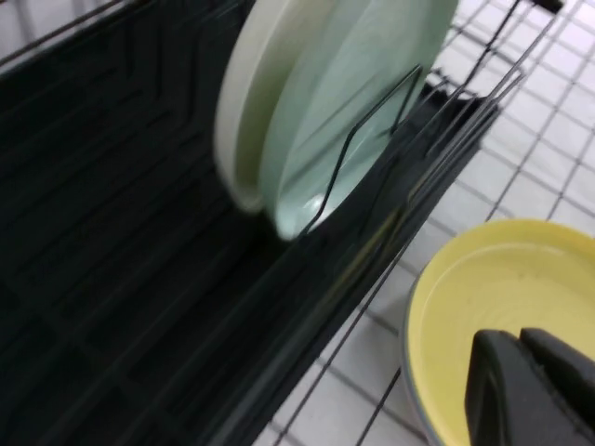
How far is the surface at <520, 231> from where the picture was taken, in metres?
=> About 0.418 metres.
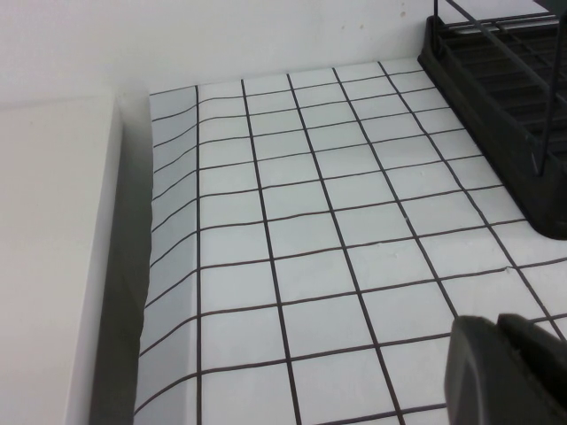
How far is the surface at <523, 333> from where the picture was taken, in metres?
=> About 0.103 metres.
